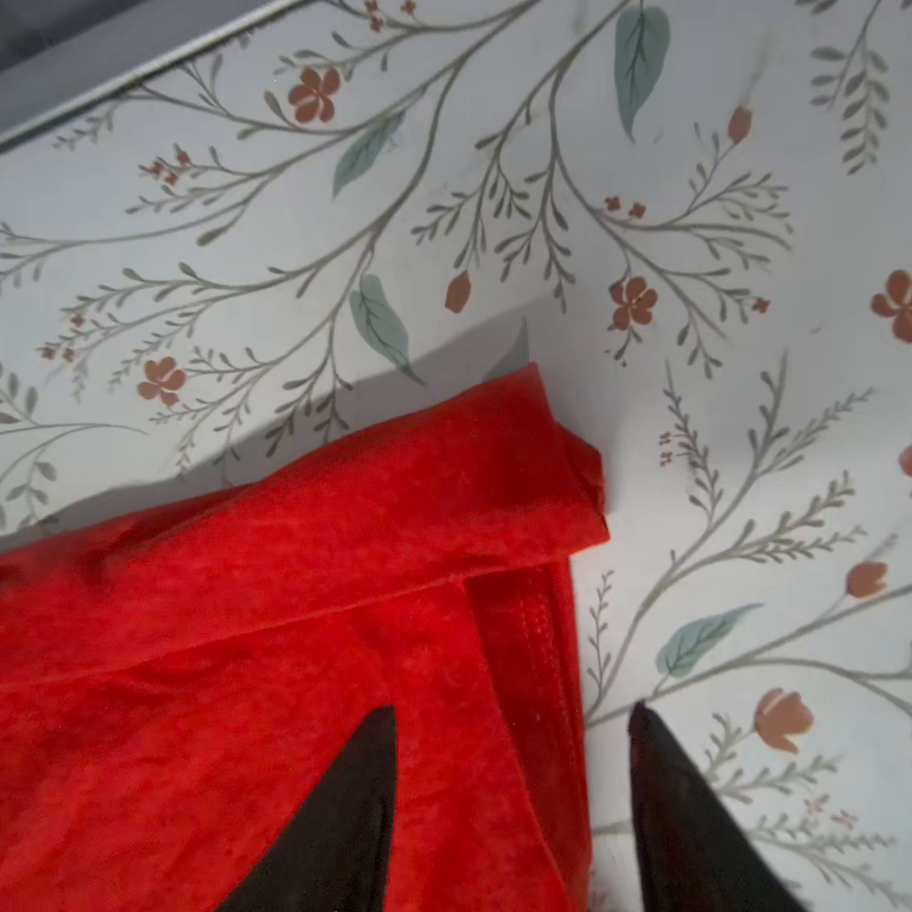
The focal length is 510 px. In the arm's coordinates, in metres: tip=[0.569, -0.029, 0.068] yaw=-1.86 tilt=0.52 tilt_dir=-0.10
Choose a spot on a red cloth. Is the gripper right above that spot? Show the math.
Red cloth: pixel (86, 710)
Going straight down, the gripper lands at: (526, 649)
Offset right in the image ≈ -0.135 m
Offset up in the image ≈ -0.022 m
Image right, in the arm's axes = (cos(yaw), sin(yaw)) = (cos(-1.86), sin(-1.86)) = (-0.285, -0.958)
Image up, in the arm's axes = (-sin(yaw), cos(yaw)) = (0.958, -0.285)
Move = offset right · image right + offset up · image up = -0.135 · (-0.285, -0.958) + (-0.022) · (0.958, -0.285) = (0.017, 0.136) m
New position = tip + move = (0.569, -0.029) + (0.017, 0.136) = (0.586, 0.107) m
Length of the move = √(0.017² + 0.136²) = 0.137 m
Lined up (within 0.02 m)? 0.137 ≥ 0.02, so no
